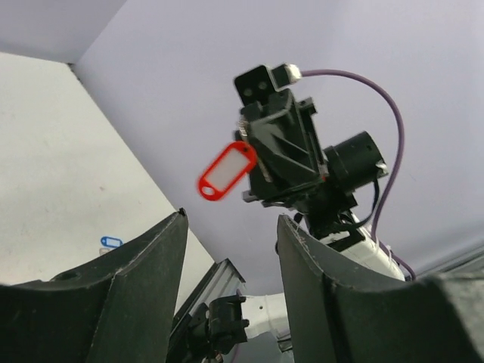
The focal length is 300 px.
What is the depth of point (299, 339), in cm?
9.0
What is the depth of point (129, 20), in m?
0.81
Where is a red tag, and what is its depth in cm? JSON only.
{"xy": [237, 159], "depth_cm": 18.5}
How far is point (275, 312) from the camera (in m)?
0.54
